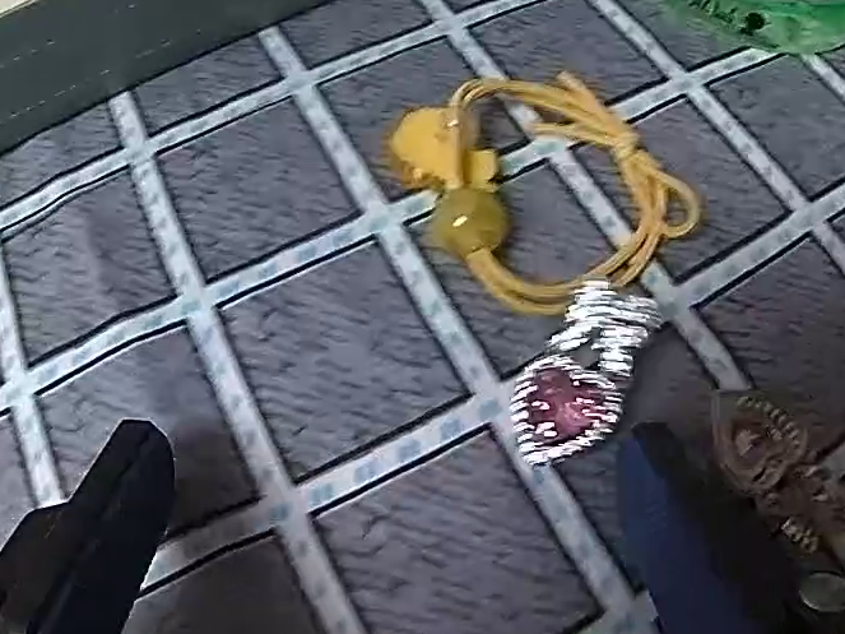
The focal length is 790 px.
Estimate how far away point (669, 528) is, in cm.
8.7
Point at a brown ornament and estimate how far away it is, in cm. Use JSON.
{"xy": [826, 490], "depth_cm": 11.7}
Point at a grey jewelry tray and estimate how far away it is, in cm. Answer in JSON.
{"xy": [125, 45], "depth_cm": 16.9}
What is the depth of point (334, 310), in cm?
14.3
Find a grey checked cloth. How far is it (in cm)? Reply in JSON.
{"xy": [252, 324], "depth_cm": 14.3}
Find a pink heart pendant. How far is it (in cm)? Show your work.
Location: (577, 376)
Edge pixels: (536, 357), (624, 397)
Apparent span = √((624 − 536)² + (397 − 357)²) = 97 px
Physical span ≈ 1.7 cm
Depth = focal length × physical span / apparent span = 790 × 1.7 / 97 = 13.8 cm
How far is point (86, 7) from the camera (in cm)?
15.6
